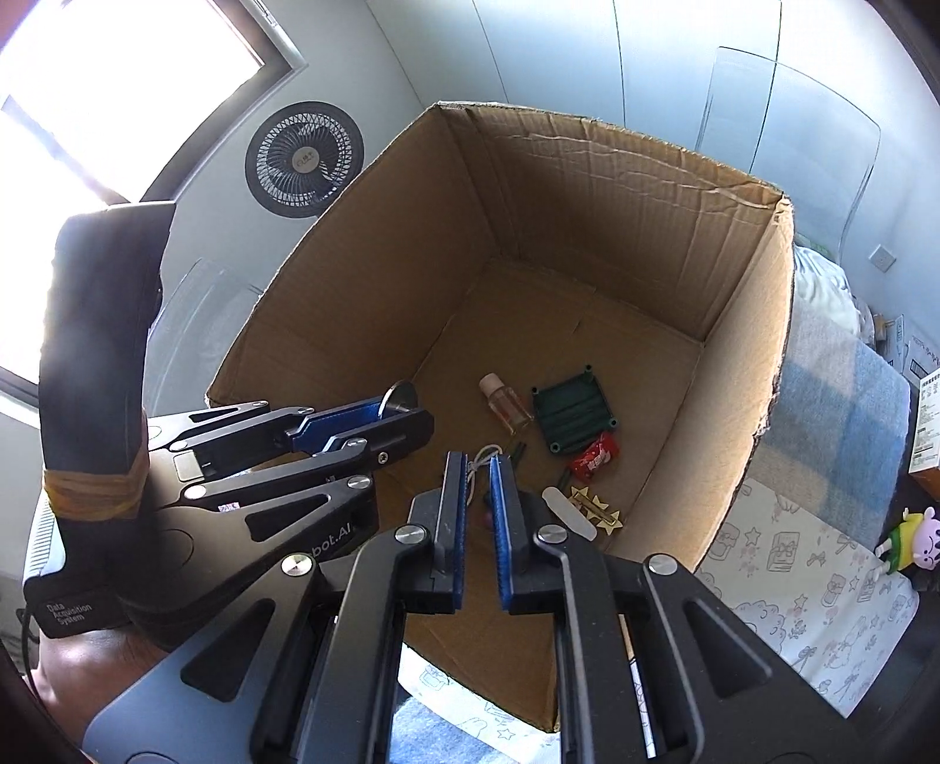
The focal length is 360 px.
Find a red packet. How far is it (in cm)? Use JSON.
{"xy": [597, 456], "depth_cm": 29.4}
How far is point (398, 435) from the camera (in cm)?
14.9
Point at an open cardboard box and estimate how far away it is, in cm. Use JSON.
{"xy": [741, 377], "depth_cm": 14.9}
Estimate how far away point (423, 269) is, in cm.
33.0
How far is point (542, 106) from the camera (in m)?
0.981
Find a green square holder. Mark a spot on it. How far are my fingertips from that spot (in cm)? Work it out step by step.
Where the fingertips would meet: pixel (475, 470), depth ≈ 12.9 cm
Green square holder: pixel (573, 418), depth ≈ 32.0 cm
Ahead = object depth - fingertip depth = 32.0 - 12.9 = 19.1 cm
Right of the fingertips ≈ 9.2 cm
Down from the fingertips ≈ 0.6 cm
Total distance = sqrt(ahead^2 + right^2 + down^2) = sqrt(19.1^2 + 9.2^2 + 0.6^2) = 21.2 cm
